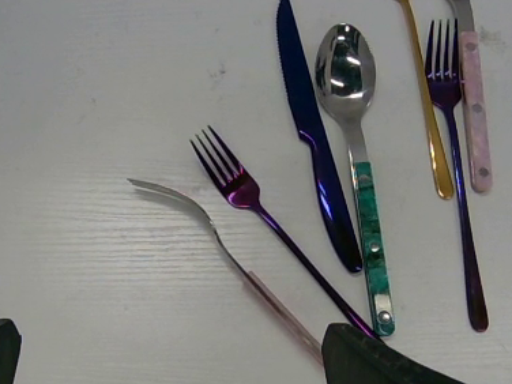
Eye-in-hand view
Listing them right to left as the camera sees them, which should I name first, the silver fork near (x=192, y=204) or the teal-handled spoon near (x=347, y=74)?
Answer: the teal-handled spoon
Should I advise someone starting from the silver fork near (x=192, y=204) to search to the left in the image for the blue knife near (x=312, y=142)?
Answer: no
Looking through the back of a transparency of this image, is the purple fork near (x=229, y=183) on the right or left of the blue knife near (x=312, y=142)?
Answer: right
Moving the purple fork near (x=229, y=183) only sideways to close the gap with the teal-handled spoon near (x=347, y=74), does it go right or left?
Answer: right
